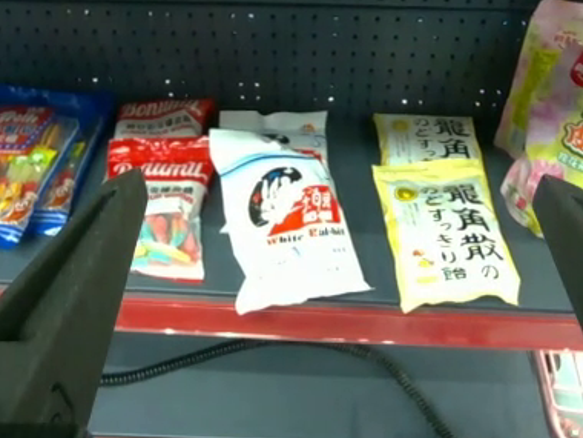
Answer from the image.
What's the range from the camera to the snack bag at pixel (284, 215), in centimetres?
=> Around 48.4 cm.
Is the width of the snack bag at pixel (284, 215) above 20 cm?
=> No.
